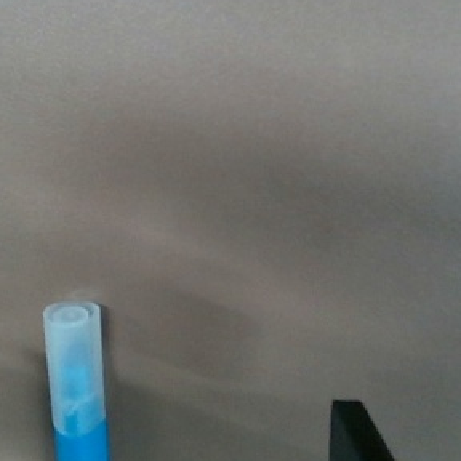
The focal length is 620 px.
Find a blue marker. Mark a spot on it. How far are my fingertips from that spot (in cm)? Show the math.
Where the fingertips would meet: at (155, 415), depth ≈ 16.4 cm
Blue marker: at (79, 445), depth ≈ 17.7 cm
Ahead = object depth − fingertip depth = 17.7 − 16.4 = 1.3 cm
Right of the fingertips ≈ -2.3 cm
Down from the fingertips ≈ 1.4 cm
Straight-line distance = √(ahead² + right² + down²) = √(1.3² + (-2.3)² + 1.4²) = 3.0 cm
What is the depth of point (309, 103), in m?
0.157
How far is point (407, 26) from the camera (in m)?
0.150
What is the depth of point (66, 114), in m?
0.160
